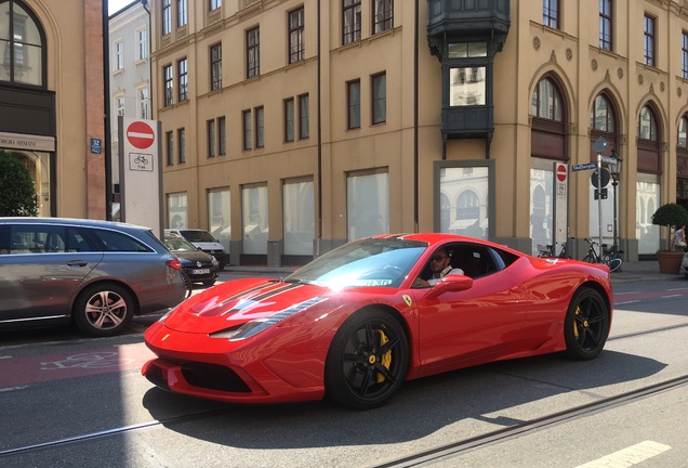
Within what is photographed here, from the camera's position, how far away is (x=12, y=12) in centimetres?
1591

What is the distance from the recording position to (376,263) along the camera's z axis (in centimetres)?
523

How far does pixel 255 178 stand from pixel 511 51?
510 inches

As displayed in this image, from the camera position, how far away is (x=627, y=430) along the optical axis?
4.22 m

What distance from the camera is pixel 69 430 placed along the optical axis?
4191 millimetres

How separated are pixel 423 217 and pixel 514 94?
5250 mm

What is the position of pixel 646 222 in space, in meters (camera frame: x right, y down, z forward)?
(13.99, -0.53, 28.66)

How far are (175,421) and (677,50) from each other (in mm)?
31919

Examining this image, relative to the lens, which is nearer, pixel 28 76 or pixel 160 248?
pixel 160 248

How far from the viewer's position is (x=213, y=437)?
158 inches

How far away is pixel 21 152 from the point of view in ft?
52.4

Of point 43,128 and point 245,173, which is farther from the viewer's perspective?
point 245,173

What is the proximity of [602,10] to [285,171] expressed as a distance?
14831 mm

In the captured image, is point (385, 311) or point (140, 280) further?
point (140, 280)

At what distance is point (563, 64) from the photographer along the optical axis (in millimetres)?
23250

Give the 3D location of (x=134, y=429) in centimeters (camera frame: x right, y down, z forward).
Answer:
(-141, 132, 418)

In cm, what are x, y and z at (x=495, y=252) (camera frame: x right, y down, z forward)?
(144, 18, 586)

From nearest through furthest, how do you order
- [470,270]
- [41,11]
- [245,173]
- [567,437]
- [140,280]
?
1. [567,437]
2. [470,270]
3. [140,280]
4. [41,11]
5. [245,173]

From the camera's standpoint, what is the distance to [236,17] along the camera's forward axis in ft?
97.2

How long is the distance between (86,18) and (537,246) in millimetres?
15884

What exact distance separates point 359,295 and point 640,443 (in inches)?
82.5

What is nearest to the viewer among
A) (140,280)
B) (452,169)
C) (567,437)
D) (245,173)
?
(567,437)

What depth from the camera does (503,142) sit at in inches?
845
